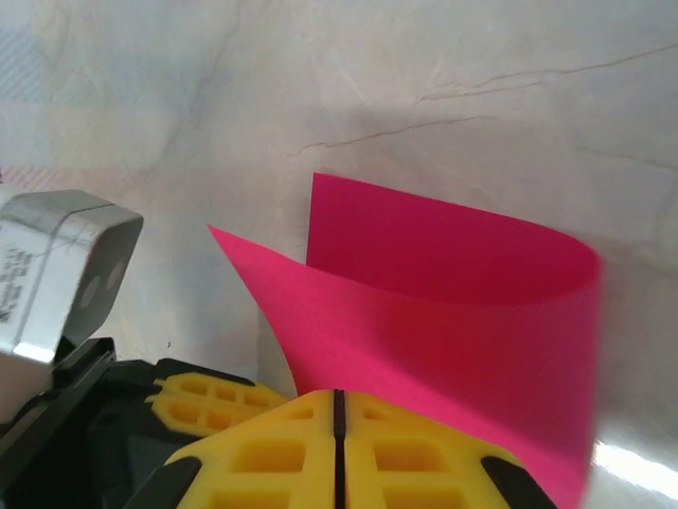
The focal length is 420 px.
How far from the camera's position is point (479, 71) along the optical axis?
0.10 metres

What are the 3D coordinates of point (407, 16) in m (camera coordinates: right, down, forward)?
(0.019, -0.062, 0.106)

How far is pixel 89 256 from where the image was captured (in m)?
0.11

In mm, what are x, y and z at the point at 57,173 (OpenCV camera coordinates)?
(-231, -69, 345)

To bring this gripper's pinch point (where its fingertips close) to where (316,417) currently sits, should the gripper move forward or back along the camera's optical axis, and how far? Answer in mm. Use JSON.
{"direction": "back", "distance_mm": 17}

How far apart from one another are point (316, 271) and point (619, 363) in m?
0.09

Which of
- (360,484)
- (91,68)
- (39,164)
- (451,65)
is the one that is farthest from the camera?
(39,164)

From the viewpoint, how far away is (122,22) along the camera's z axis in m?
0.22

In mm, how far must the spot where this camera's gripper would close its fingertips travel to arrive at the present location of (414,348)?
41

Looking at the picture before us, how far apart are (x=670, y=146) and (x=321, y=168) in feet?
0.29

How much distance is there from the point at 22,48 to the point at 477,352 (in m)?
0.44

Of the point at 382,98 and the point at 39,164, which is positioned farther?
the point at 39,164

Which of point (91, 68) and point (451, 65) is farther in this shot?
point (91, 68)

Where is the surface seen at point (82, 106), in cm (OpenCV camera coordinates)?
(-17.1, -10.1, 27.9)

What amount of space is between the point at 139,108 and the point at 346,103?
148mm

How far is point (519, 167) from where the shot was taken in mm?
94

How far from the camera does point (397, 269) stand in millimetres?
123

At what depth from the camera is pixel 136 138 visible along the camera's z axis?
0.23 meters

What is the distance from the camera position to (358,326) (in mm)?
140

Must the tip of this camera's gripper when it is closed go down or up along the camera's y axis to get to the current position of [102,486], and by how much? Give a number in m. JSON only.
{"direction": "down", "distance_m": 0.034}

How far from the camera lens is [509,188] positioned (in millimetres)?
96

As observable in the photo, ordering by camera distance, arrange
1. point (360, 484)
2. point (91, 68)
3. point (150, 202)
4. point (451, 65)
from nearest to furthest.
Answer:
1. point (360, 484)
2. point (451, 65)
3. point (150, 202)
4. point (91, 68)

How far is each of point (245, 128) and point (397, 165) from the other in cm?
7.2

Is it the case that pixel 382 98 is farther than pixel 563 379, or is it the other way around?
pixel 382 98

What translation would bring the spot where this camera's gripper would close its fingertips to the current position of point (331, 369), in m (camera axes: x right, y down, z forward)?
(-0.003, 0.007, 0.062)

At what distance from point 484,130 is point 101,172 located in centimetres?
26.2

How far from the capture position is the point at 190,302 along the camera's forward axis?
0.22 m
